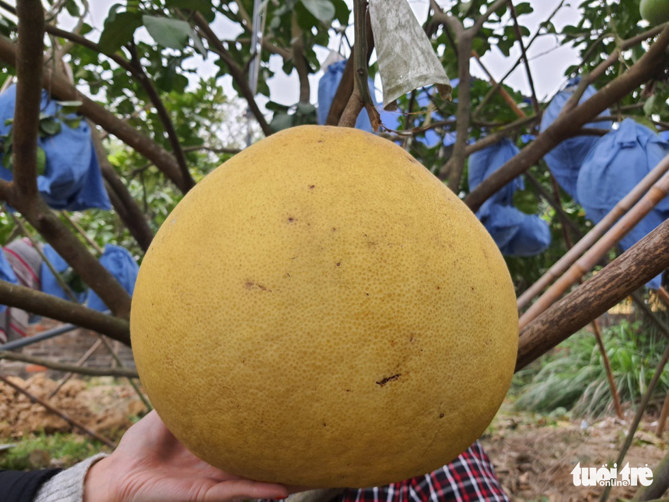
Tell me how far into the scene the thick tree branch at <147, 87> sits, measured from the camera. Round it.
Answer: Roughly 38 inches from the viewpoint.
Tell me how far into the scene the twig at <162, 116> sits, measured from the camera. Round it.
Answer: The camera is 40 inches from the twig at <162, 116>.
